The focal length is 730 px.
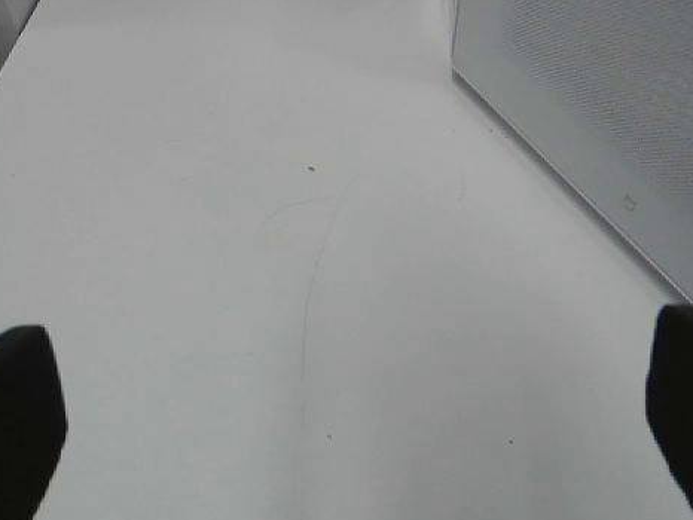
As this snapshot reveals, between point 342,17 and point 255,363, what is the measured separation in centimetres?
31.9

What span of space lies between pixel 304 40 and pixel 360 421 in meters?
0.32

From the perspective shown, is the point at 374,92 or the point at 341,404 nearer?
the point at 341,404

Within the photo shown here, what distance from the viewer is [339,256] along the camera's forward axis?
450 mm

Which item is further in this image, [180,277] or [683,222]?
[180,277]

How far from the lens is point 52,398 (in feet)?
0.40

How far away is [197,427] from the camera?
389 millimetres

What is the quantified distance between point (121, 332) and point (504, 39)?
0.30 metres

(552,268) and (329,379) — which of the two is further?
(552,268)

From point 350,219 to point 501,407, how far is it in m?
0.15

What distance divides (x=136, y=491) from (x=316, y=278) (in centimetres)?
14.8

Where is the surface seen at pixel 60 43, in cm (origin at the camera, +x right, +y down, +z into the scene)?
(-22.7, -17.2, 57.8)

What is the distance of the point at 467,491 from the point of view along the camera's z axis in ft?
1.21

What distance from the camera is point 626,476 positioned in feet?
1.21

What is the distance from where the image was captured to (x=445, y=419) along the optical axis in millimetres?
388

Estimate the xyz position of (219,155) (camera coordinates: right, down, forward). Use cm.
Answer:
(-8.8, -7.2, 50.3)

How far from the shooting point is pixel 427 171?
49.1 cm

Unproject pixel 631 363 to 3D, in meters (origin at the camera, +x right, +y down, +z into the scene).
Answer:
(0.155, 0.056, 0.405)

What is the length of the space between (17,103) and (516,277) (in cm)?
37.8

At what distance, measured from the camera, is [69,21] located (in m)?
0.59

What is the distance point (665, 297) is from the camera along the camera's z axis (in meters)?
0.43

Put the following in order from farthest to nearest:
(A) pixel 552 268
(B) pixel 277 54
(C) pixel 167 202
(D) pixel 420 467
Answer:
1. (B) pixel 277 54
2. (C) pixel 167 202
3. (A) pixel 552 268
4. (D) pixel 420 467

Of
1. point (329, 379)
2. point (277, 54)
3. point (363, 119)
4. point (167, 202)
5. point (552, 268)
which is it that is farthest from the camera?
point (277, 54)
